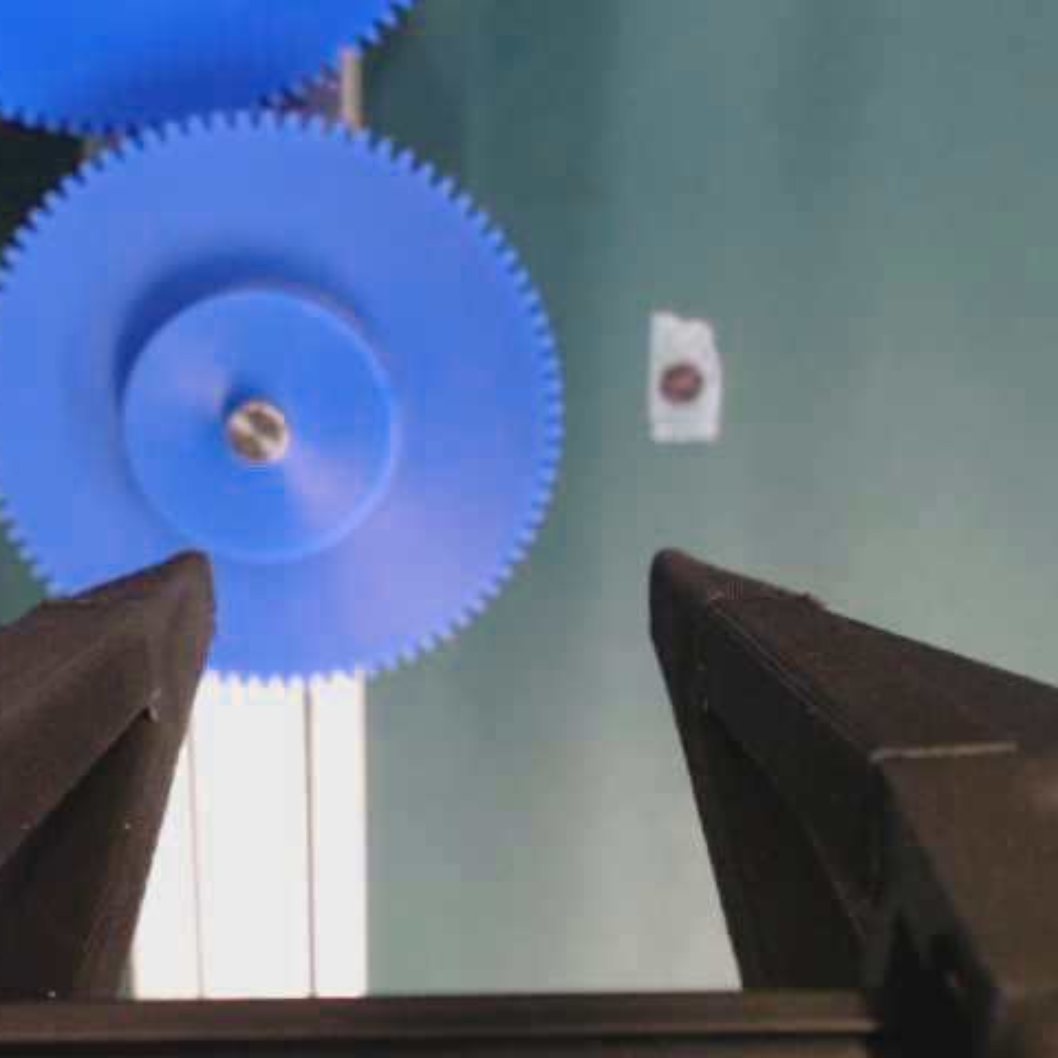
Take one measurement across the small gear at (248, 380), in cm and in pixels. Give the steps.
Actual size ≈ 12.7 cm
Edge pixels: (2, 265), (542, 517)
Size in the image = √((542 − 2)² + (517 − 265)²) = 596 px
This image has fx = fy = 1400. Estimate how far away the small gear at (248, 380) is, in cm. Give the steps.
Depth = focal length × actual size / size in the image = 1400 × 12.7 / 596 = 29.8 cm
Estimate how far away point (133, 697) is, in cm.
13.7
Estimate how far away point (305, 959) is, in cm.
40.0
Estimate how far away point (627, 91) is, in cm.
35.3
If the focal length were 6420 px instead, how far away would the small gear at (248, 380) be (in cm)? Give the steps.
Depth = focal length × actual size / size in the image = 6420 × 12.7 / 596 = 136.8 cm
